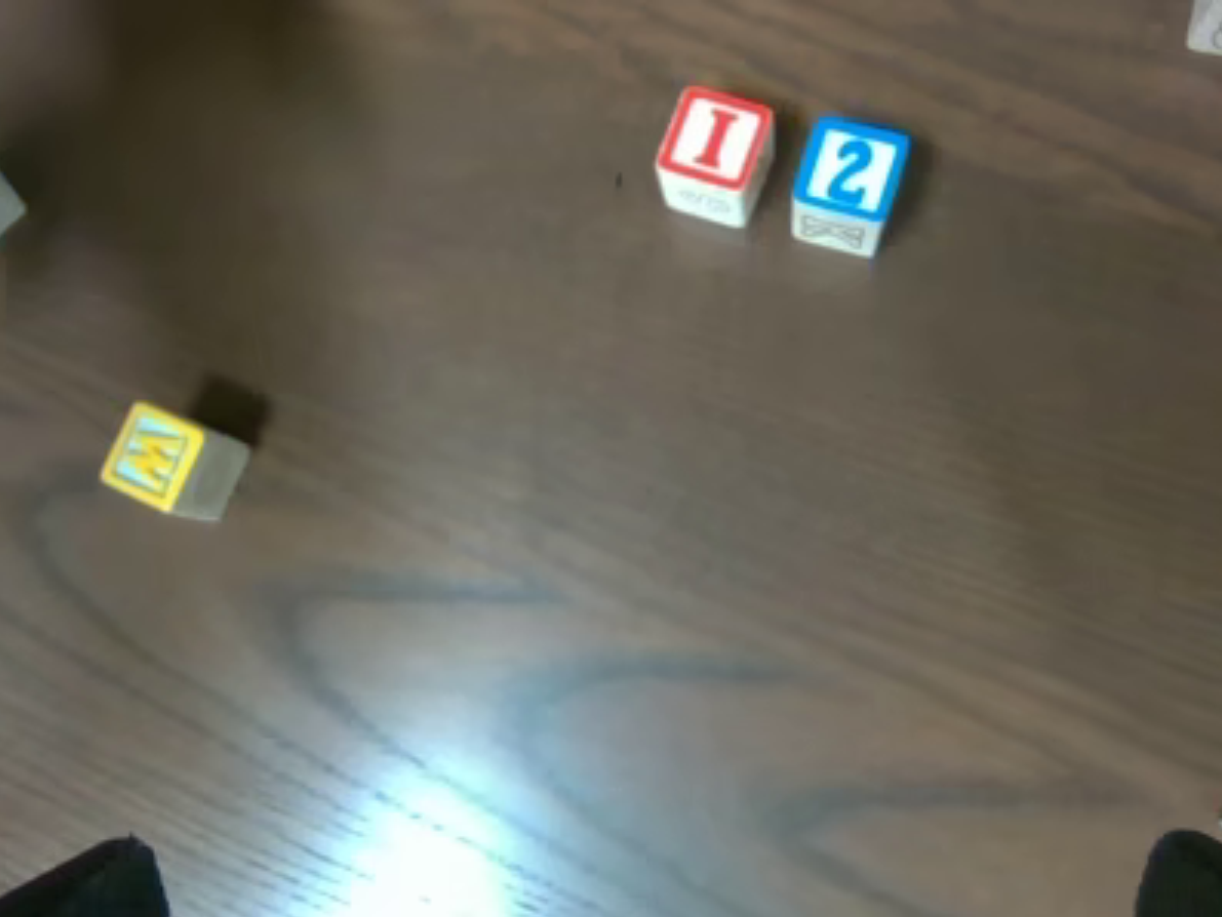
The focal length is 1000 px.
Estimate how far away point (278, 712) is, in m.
0.352
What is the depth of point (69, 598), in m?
0.367
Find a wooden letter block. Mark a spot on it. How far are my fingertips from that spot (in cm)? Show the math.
Where the fingertips would meet: at (635, 916), depth ~ 9.5 cm
Wooden letter block: at (176, 463), depth ~ 33.2 cm
Ahead = object depth - fingertip depth = 33.2 - 9.5 = 23.7 cm
Right of the fingertips ~ -15.3 cm
Down from the fingertips ~ -6.4 cm
Distance = sqrt(ahead**2 + right**2 + down**2) = sqrt(23.7**2 + (-15.3)**2 + (-6.4)**2) = 28.9 cm
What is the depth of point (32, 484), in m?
0.374
